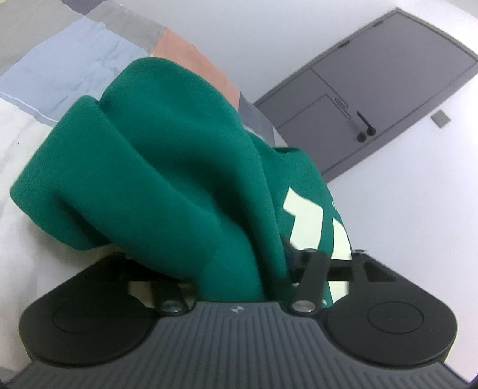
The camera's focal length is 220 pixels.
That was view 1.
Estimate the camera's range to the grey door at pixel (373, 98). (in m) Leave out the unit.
1.12
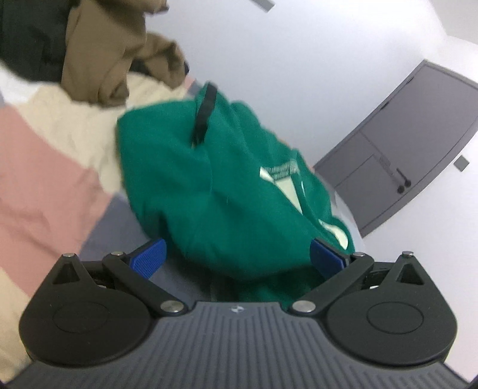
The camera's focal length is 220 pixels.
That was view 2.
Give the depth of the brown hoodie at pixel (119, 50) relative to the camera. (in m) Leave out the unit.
0.31
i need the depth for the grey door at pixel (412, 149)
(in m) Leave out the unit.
1.28
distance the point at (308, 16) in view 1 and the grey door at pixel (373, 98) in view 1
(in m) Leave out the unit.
0.81
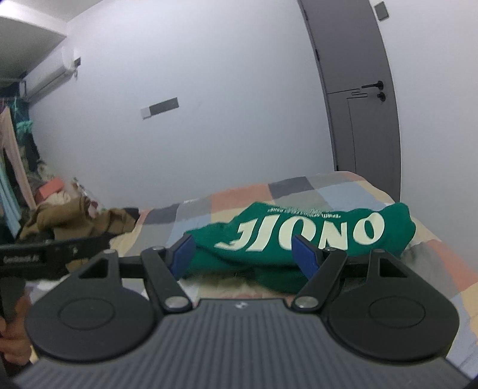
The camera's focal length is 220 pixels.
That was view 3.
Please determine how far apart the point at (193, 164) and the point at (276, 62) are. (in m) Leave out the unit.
1.19
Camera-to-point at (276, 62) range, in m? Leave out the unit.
1.74
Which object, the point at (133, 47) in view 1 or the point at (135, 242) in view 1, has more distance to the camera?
point at (133, 47) in view 1
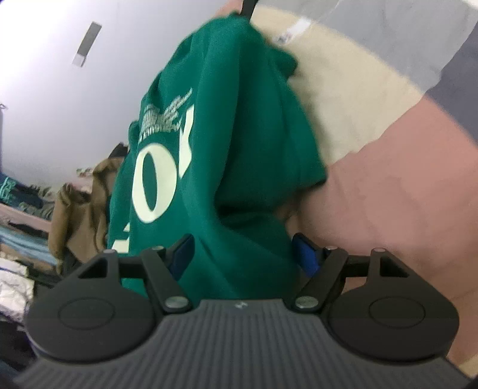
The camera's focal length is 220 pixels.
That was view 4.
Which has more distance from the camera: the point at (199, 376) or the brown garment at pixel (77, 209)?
brown garment at pixel (77, 209)
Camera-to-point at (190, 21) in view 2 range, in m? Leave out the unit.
1.20
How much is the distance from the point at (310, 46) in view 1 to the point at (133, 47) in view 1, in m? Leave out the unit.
1.64
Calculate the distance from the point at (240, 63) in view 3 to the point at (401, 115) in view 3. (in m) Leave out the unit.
1.37
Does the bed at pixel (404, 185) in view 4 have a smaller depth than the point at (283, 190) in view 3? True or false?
true
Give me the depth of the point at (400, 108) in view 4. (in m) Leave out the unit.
0.14
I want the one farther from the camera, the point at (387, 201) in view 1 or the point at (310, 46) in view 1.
point at (310, 46) in view 1
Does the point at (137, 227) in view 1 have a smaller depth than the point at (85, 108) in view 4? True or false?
true
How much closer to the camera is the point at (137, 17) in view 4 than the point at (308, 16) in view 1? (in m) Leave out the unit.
0.19
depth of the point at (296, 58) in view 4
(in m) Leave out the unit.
0.24
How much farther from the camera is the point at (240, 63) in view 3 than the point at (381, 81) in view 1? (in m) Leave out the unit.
0.62
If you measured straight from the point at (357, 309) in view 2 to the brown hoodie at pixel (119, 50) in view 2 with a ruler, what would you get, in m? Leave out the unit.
0.47
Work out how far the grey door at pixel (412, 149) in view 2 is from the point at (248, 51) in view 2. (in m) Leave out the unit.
1.41
